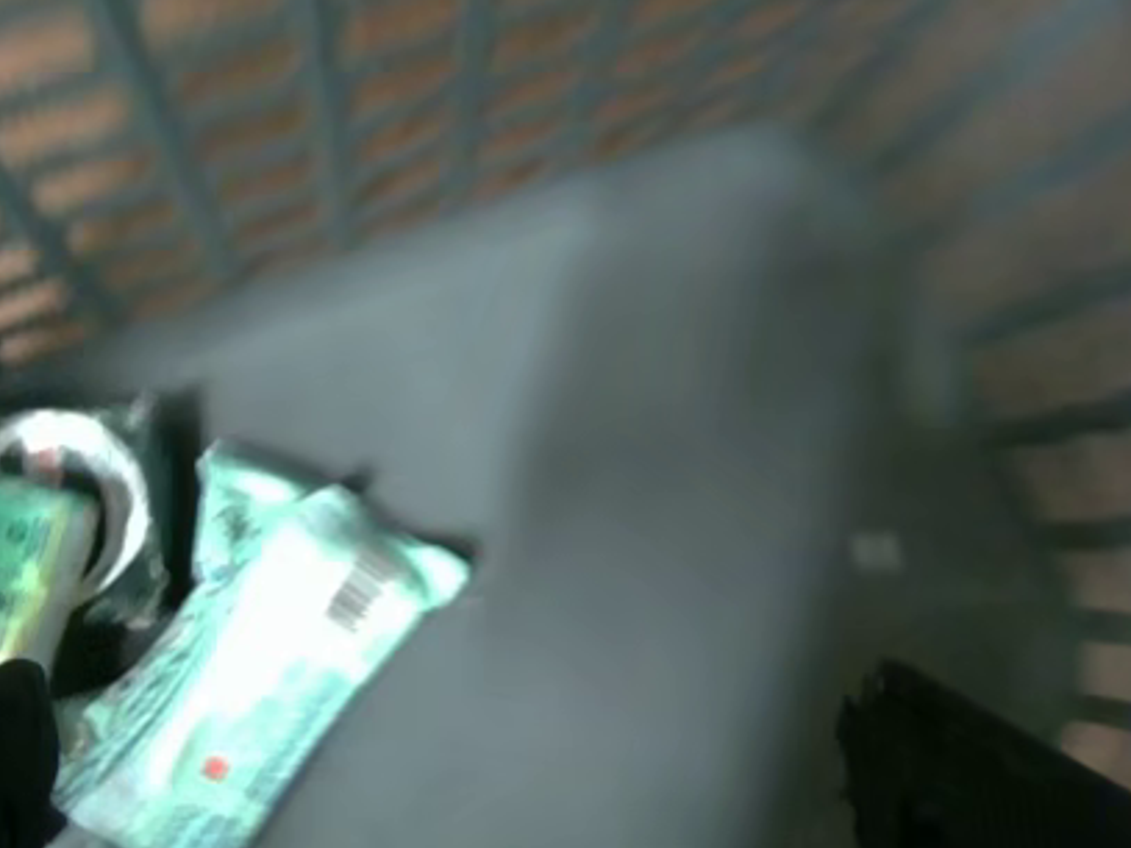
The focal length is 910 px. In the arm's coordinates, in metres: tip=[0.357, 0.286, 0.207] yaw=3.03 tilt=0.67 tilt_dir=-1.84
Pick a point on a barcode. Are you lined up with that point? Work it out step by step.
Barcode: at (357, 593)
Spot straight below the gripper: (371, 630)
Offset right in the picture ≈ -0.004 m
Offset up in the picture ≈ 0.011 m
Picture right, in the arm's axes = (cos(yaw), sin(yaw)) = (cos(3.03), sin(3.03)) = (-0.994, 0.111)
Picture up, in the arm's axes = (-sin(yaw), cos(yaw)) = (-0.111, -0.994)
Move = offset right · picture right + offset up · picture up = -0.004 · (-0.994, 0.111) + 0.011 · (-0.111, -0.994) = (0.003, -0.011) m
Target = tip + move = (0.357, 0.286) + (0.003, -0.011) = (0.360, 0.275) m
Length of the move = √(0.003² + (-0.011)²) = 0.011 m
Lined up (within 0.02 m)? 0.011 < 0.02, so yes
